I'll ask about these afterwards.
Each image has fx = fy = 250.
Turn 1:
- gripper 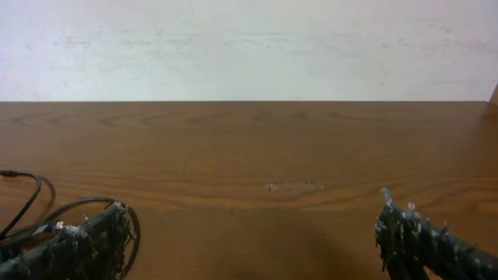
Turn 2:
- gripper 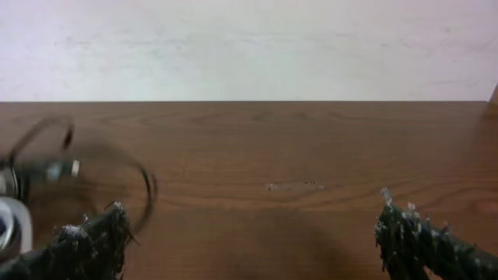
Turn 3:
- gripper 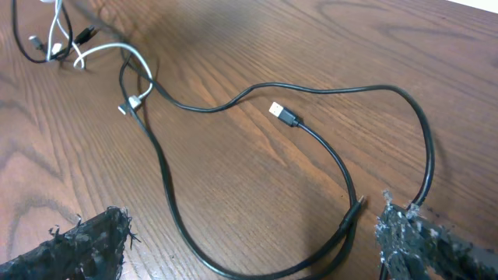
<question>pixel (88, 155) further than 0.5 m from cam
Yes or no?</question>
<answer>No</answer>
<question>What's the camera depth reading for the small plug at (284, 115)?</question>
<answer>0.271 m.</answer>
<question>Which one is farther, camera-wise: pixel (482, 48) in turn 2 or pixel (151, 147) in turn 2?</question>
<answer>I'd go with pixel (482, 48) in turn 2.</answer>
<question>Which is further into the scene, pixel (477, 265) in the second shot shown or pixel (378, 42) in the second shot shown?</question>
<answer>Pixel (378, 42) in the second shot shown is the farther one.</answer>
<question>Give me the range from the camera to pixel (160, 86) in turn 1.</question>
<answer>Maybe 0.607 m.</answer>
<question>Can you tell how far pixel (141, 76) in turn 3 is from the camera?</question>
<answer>0.357 m, roughly.</answer>
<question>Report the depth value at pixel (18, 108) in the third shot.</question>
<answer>Roughly 0.358 m.</answer>
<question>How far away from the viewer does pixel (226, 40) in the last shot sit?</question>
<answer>0.375 m from the camera.</answer>
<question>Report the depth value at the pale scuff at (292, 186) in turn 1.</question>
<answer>I'd say 0.357 m.</answer>
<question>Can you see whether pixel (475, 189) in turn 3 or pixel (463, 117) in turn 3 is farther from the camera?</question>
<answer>Pixel (463, 117) in turn 3 is farther.</answer>
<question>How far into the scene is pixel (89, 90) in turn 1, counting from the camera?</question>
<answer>I'd estimate 0.618 m.</answer>
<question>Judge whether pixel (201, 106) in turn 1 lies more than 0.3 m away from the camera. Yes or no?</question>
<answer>Yes</answer>
